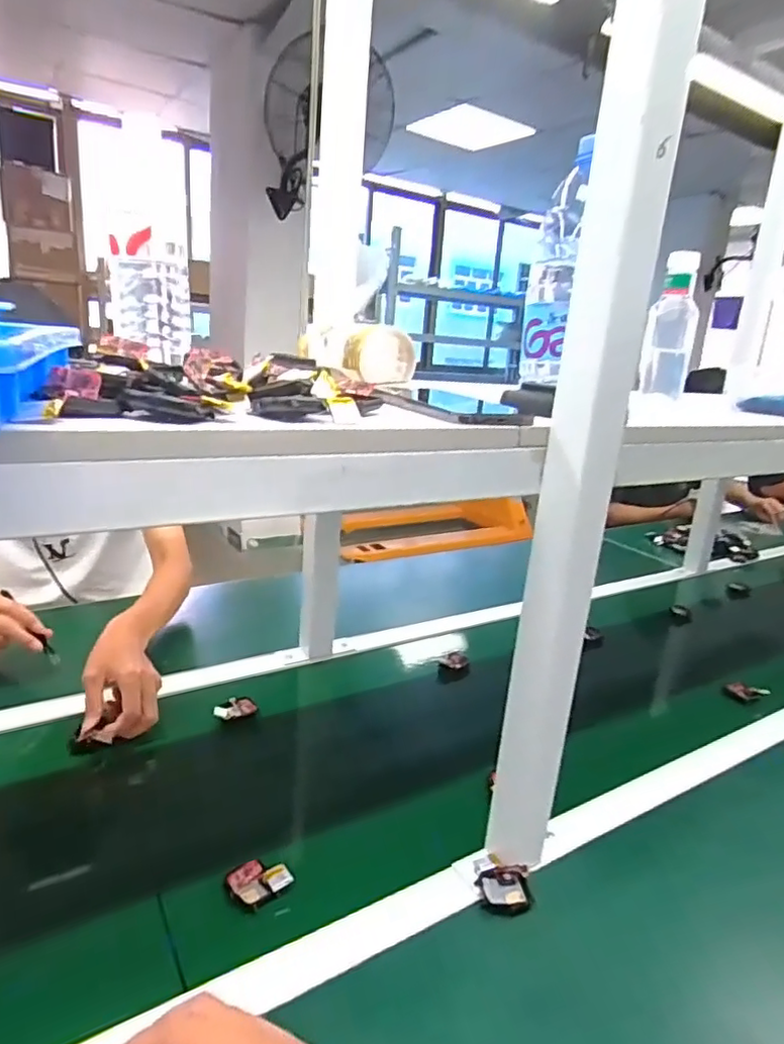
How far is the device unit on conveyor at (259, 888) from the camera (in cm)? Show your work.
Endpoints: (230, 898), (286, 865)
Actual span ≈ 5.8 cm
Apparent span = √((286 - 230)² + (898 - 865)²) = 65 px
Focal length ≈ 620 px
Distance = focal length · actual span / apparent span = 620 · 5.8 / 65 = 55.3 cm
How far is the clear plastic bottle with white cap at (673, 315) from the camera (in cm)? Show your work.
Endpoints: (686, 251), (658, 395)
Actual span ≈ 21.3 cm
Apparent span = √((686 - 658)² + (395 - 251)²) = 147 px
Distance = focal length · actual span / apparent span = 620 · 21.3 / 147 = 89.8 cm
